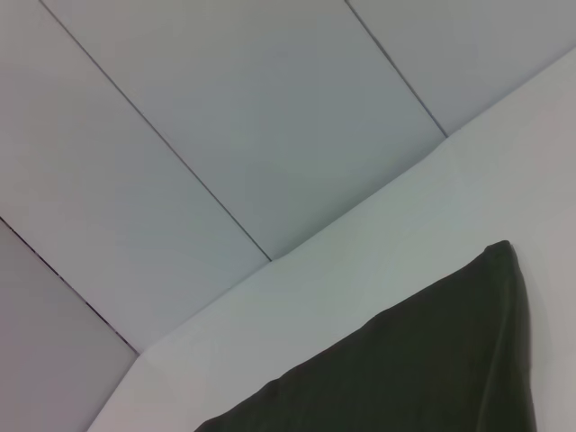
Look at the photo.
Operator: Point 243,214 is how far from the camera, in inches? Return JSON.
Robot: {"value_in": 40.4}
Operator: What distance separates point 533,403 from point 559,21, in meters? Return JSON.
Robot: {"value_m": 0.667}
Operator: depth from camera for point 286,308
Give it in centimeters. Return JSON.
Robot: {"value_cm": 78.7}
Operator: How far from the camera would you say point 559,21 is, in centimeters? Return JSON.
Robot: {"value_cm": 80.4}
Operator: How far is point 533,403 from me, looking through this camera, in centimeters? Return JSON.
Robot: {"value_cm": 32.8}
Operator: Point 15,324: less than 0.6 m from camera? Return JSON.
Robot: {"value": false}
